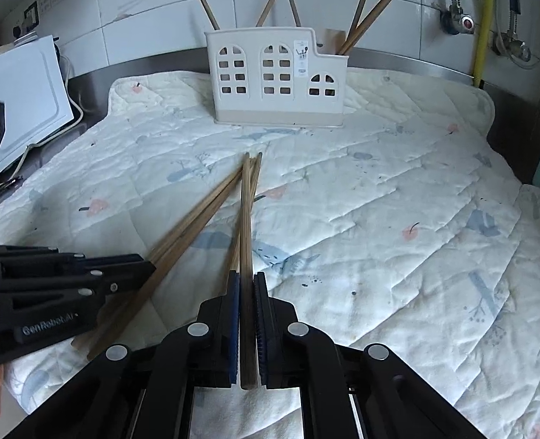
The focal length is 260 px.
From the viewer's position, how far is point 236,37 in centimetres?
27.7

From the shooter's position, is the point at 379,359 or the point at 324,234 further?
the point at 324,234

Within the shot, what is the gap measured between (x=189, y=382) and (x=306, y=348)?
36mm

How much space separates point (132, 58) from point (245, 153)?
416 mm

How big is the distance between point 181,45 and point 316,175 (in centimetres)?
40.1

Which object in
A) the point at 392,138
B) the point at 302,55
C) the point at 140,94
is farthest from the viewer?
the point at 140,94

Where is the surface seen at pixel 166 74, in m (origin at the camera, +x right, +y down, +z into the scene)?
(-0.194, -0.283, 0.424)

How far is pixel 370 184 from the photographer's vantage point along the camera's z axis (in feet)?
0.800

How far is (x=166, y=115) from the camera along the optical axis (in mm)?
419

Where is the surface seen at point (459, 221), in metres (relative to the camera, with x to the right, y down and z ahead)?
(0.179, 0.003, 0.199)

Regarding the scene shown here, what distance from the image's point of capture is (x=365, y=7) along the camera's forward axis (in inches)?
12.13

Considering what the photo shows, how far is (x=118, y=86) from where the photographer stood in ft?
1.470

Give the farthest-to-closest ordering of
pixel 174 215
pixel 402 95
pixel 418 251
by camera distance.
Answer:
pixel 402 95 > pixel 174 215 > pixel 418 251

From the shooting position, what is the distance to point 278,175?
0.840 ft

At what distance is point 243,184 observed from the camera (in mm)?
230

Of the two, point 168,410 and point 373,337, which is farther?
point 373,337

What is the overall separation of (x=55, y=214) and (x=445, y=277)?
370 millimetres

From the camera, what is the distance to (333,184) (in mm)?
244

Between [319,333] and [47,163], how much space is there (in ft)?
1.557

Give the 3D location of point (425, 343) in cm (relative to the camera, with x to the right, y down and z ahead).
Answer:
(9.5, 7.3, 12.3)

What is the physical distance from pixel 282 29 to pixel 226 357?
1.111 feet

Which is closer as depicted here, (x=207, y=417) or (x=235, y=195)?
(x=207, y=417)

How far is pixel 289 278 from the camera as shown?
0.166 meters
